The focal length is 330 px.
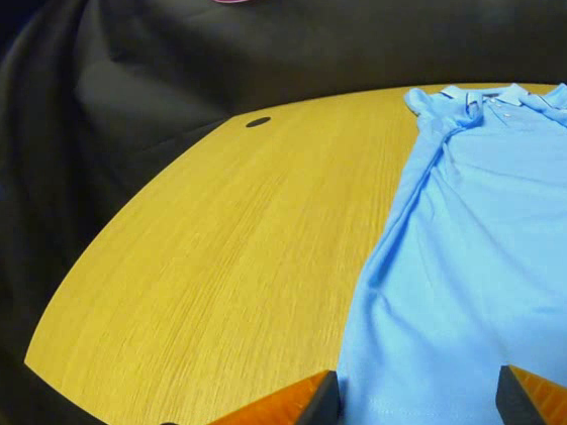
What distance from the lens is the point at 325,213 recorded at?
28.4cm

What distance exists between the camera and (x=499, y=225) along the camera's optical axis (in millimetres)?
190

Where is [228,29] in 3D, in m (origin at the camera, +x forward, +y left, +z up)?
(0.622, 0.175, 0.457)

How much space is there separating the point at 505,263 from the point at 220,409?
0.677 ft

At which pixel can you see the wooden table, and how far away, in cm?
(225, 251), 28.7 cm

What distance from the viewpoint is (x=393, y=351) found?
148 millimetres

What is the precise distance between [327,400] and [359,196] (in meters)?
0.210

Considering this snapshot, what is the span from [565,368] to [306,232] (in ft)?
0.715

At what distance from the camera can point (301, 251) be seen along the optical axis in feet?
0.821

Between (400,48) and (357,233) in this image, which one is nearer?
(357,233)

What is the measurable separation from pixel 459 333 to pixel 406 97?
0.470 m

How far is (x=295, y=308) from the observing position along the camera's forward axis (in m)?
0.204

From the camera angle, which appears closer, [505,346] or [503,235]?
[505,346]

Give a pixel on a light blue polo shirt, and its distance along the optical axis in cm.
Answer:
(549, 261), 14.8 cm

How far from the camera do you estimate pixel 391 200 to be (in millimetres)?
267

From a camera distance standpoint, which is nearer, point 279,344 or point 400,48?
point 279,344

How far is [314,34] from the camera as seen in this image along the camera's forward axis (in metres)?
0.596

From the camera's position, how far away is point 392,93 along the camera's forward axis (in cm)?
59.6

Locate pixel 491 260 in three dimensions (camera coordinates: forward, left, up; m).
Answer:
(0.168, -0.128, -0.034)
